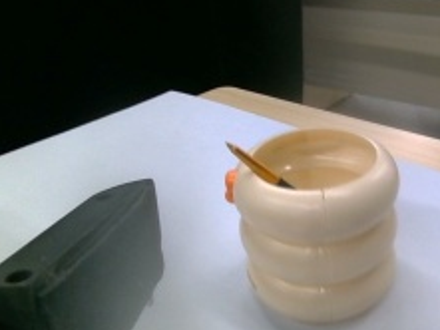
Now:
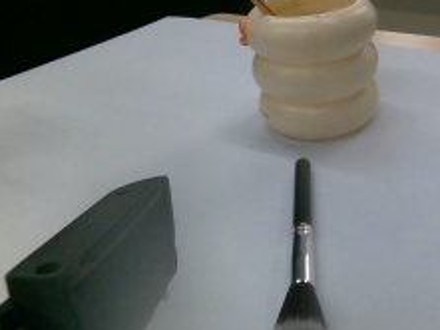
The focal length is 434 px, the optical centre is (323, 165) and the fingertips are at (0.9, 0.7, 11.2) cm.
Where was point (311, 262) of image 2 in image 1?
out of view
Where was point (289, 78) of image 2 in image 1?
[283, 254]
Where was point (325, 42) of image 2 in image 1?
[330, 222]
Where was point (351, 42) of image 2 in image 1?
[363, 221]
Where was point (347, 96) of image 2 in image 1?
[354, 277]
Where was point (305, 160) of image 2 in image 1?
out of view
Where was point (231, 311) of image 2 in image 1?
out of view
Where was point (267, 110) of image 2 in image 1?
[255, 280]
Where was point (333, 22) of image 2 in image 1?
[341, 196]
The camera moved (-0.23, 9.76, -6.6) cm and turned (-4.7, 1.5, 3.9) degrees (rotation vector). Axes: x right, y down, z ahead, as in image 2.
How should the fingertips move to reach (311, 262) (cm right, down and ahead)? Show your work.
Match in image 1: out of view, so can't triangulate
Depth by eye ~ 23.3 cm
Right of the camera = (x - centre x) * depth / focal length = (311 - 323) * 23.3 / 434 = -0.6 cm
Down from the camera = (y - centre y) * depth / focal length = (262 - 165) * 23.3 / 434 = 5.2 cm
Offset = (right, down, depth) - fingertips = (-0.6, 5.2, 23.3) - (0.9, 0.7, 11.2) = (-1.5, 4.5, 12.1) cm
Between the fingers? no
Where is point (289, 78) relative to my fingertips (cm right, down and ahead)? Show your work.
Match in image 1: (283, 254)
Lens distortion: small
Without the rotation = (283, 254) rotated by (4.7, -1.5, -3.9) degrees = (277, 220)
Disparity in y = 220 - 78 = 142 px
Pixels from centre = 220 - 165 = 55 px
Depth = (focal length * move down - pixels from centre * move ahead) / disparity = (434 * 9.76 - 55 * (-6.6)) / 142 = (4235.84 - (-363)) / 142 = 4598.84 / 142 = 32.4 cm
Right of the camera = (x - centre x) * depth / focal length = (289 - 323) * 32.4 / 434 = -2.5 cm
Down from the camera = (y - centre y) * depth / focal length = (78 - 165) * 32.4 / 434 = -6.5 cm
Offset = (right, down, depth) - fingertips = (-2.5, -6.5, 32.4) - (0.9, 0.7, 11.2) = (-3.4, -7.2, 21.2) cm
Between the fingers? no
